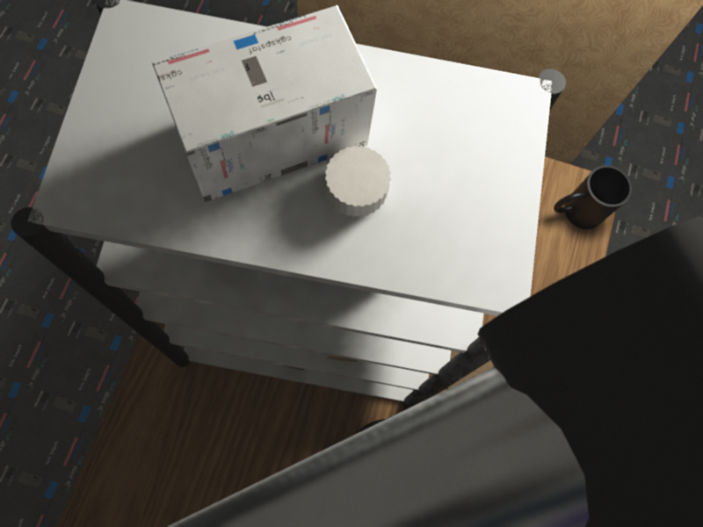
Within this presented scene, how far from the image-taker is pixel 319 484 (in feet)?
0.801

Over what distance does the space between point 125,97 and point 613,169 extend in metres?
0.779

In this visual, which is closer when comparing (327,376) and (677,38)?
(327,376)

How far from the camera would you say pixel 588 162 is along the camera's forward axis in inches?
80.73

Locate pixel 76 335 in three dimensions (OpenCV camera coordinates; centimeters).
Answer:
(-74.1, 19.6, 180.3)

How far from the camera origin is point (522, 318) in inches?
8.15

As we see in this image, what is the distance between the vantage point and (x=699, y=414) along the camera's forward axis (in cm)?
18.2

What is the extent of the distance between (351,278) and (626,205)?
70.20 inches

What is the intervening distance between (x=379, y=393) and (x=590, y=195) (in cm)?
43.2

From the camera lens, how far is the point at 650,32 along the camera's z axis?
112.3 centimetres

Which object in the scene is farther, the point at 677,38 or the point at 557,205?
the point at 677,38

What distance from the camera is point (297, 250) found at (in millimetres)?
452

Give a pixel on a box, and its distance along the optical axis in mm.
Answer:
[269, 101], 400 mm

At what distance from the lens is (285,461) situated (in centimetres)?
95.2

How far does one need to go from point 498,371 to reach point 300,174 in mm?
270

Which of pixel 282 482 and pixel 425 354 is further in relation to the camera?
pixel 425 354

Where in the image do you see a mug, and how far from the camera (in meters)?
(604, 189), 1.073 meters

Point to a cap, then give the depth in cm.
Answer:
[357, 181], 44.9 cm

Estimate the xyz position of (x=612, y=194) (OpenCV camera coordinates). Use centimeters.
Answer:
(41.4, -11.0, 106.2)

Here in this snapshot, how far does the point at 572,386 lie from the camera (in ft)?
0.651
